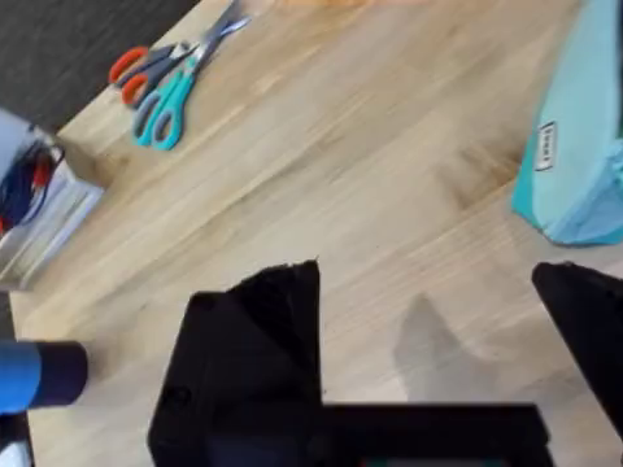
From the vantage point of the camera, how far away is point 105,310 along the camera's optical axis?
54.7 cm

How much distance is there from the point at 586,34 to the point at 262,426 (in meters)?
0.311

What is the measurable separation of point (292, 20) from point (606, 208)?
1.217 ft

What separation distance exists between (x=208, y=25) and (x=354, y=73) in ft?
0.722

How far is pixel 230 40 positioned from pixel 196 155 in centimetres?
13.9

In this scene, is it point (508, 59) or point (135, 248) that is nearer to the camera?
point (508, 59)

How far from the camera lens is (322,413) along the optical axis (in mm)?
108

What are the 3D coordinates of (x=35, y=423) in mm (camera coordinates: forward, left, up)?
(560, 324, -224)

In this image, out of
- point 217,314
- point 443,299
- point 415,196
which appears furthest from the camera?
point 415,196

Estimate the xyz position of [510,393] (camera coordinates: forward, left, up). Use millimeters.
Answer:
(336, -144, -115)

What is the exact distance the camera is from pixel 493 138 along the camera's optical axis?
38.2 cm

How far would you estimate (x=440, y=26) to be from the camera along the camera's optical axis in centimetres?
42.6

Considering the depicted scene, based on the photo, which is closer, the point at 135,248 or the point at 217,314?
the point at 217,314

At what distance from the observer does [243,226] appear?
0.482 m

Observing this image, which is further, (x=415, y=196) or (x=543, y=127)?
(x=415, y=196)

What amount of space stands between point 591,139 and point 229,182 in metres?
0.340

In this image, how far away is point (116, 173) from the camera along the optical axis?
0.592 meters

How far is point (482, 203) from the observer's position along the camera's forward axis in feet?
1.231

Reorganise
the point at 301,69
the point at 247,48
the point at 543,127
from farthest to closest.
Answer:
the point at 247,48 > the point at 301,69 > the point at 543,127

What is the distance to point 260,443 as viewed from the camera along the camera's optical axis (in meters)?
0.108

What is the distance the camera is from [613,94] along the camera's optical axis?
0.263 m

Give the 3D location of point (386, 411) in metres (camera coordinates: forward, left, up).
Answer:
(0.107, -0.017, -0.041)

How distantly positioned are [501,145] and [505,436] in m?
0.318
